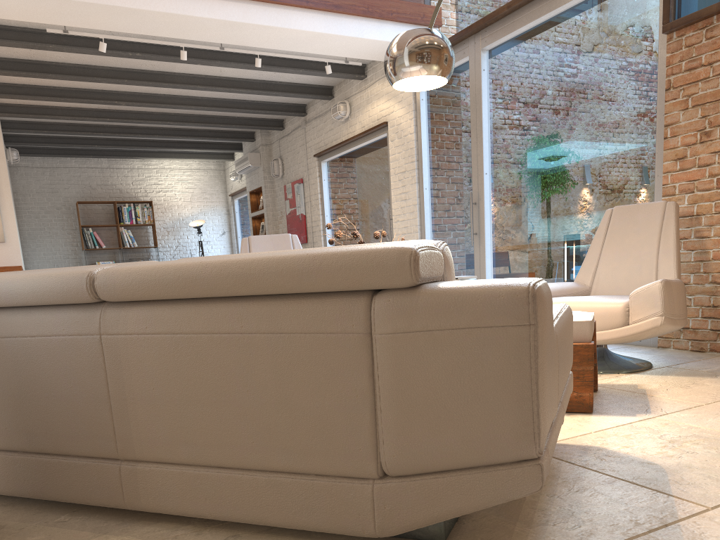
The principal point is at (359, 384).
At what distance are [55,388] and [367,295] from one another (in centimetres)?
100

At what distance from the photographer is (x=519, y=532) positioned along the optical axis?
157 centimetres

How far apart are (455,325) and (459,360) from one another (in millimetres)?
74

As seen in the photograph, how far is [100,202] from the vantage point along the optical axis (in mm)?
11307

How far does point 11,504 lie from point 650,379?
305cm

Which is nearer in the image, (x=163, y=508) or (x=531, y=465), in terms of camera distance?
(x=531, y=465)

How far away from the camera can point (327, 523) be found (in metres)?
1.52

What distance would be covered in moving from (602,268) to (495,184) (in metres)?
2.04

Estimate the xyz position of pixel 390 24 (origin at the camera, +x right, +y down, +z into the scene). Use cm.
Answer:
(30, -354, 603)

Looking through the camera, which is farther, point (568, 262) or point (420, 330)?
point (568, 262)

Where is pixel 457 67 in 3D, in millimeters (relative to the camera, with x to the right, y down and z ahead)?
(947, -3078, 5963)

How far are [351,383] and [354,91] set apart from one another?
23.4ft

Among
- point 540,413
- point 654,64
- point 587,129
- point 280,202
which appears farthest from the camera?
point 280,202

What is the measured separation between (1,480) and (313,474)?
111cm

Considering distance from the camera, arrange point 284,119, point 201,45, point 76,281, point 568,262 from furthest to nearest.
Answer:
point 284,119 > point 201,45 > point 568,262 > point 76,281

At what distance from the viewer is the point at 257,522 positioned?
5.27ft

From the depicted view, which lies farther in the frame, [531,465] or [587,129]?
[587,129]

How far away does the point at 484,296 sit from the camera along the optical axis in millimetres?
1261

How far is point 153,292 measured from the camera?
1573mm

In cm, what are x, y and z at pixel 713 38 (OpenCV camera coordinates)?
(214, -210, 371)

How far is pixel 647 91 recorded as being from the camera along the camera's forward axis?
4.25 meters

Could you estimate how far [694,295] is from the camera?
4.05 m

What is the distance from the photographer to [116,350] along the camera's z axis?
166 centimetres
